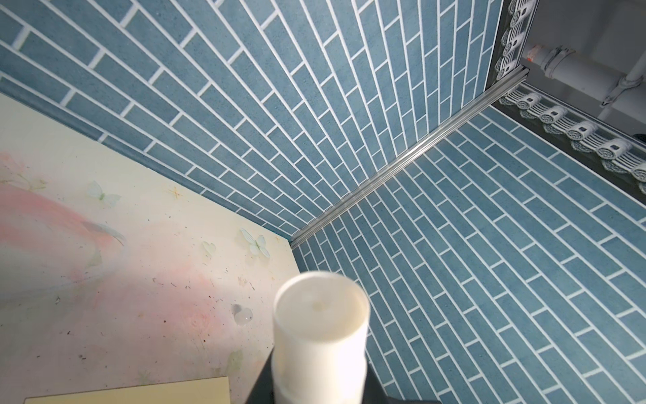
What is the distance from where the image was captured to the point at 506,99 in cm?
72.0

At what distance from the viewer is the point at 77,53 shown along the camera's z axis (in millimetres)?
335

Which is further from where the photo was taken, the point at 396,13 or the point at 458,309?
the point at 458,309

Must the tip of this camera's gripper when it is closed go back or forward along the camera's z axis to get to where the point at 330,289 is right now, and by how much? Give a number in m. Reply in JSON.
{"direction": "back", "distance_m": 0.037}

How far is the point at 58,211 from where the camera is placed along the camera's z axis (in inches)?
11.64

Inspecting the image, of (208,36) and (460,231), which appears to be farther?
(460,231)

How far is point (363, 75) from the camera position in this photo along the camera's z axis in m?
0.53

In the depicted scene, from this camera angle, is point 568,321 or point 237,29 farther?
point 568,321

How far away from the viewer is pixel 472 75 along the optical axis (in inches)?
26.05

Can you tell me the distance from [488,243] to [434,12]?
54.6 cm

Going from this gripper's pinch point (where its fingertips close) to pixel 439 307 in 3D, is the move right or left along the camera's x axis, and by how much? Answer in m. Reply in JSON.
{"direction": "right", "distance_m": 0.355}

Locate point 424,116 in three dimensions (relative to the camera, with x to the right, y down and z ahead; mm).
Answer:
(347, -306, 710)

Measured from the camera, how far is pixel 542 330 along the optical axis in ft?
1.73

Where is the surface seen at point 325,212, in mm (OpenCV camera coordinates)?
(44, -30, 884)

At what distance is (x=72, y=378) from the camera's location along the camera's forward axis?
0.738 feet

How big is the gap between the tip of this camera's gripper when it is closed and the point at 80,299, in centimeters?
32.3

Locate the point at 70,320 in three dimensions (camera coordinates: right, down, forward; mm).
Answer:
(-268, 101, 247)

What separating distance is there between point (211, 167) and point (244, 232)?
0.18 metres

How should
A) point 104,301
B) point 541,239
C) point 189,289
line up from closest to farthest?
point 104,301
point 189,289
point 541,239

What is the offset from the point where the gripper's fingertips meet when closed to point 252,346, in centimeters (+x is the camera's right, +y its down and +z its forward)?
(-12.0, 17.7, 34.8)

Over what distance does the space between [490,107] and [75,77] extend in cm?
102.8

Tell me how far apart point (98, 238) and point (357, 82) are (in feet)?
1.87

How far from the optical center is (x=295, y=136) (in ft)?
1.92

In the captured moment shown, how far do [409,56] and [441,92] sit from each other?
0.638ft

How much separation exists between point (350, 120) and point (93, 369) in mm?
642

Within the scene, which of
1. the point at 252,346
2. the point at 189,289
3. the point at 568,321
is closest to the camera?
the point at 189,289

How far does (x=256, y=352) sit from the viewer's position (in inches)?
17.49
